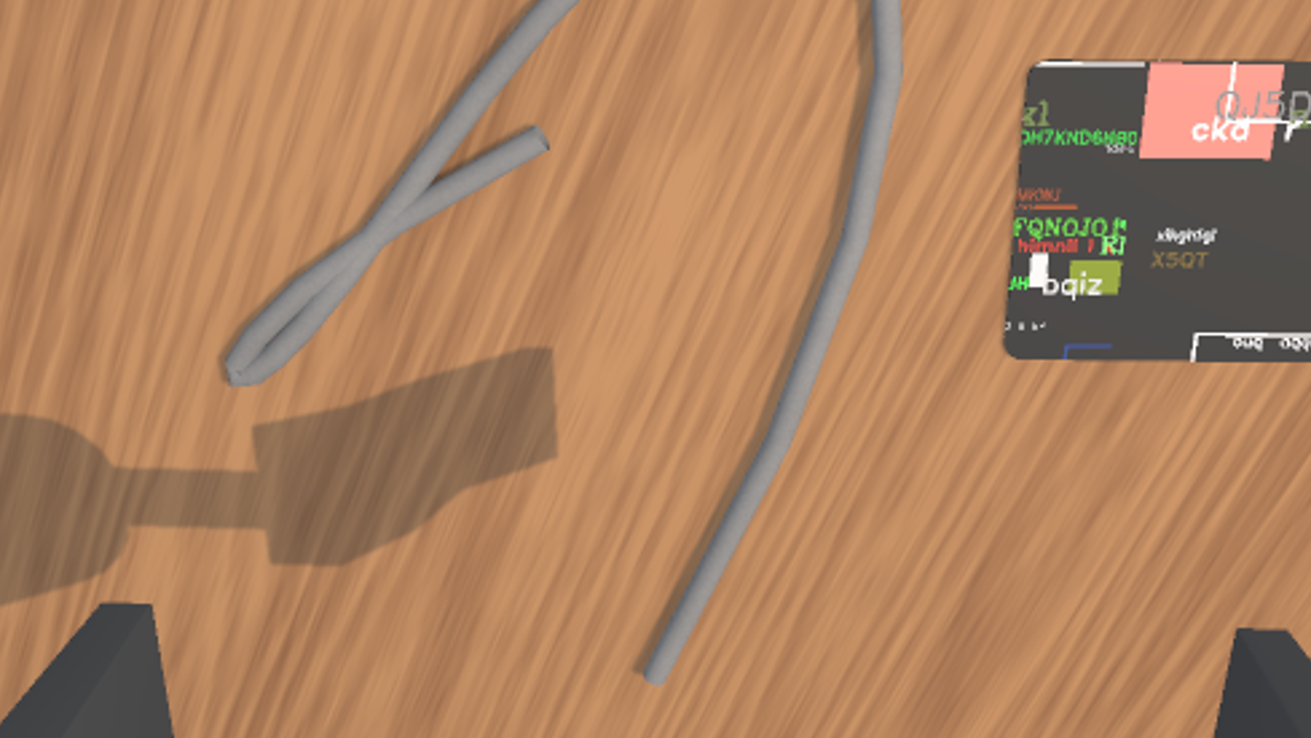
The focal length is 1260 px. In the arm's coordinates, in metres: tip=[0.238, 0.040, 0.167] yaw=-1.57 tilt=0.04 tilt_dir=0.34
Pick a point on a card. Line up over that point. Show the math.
Card: pixel (1269, 210)
Where the gripper would land: (708, 281)
Gap right in the image ≈ 0.096 m
Gap up in the image ≈ 0.016 m
Image right, in the arm's axes = (cos(yaw), sin(yaw)) = (cos(-1.57), sin(-1.57)) = (0.001, -1.000)
Image up, in the arm's axes = (-sin(yaw), cos(yaw)) = (1.000, 0.001)
Move = gap right × image right + gap up × image up = 0.096 × (0.001, -1.000) + 0.016 × (1.000, 0.001) = (0.016, -0.096) m
New position = tip + move = (0.238, 0.040) + (0.016, -0.096) = (0.254, -0.056) m
Length of the move = √(0.016² + (-0.096)²) = 0.097 m
Lined up to begin with (within 0.02 m)? 0.097 ≥ 0.02, so no
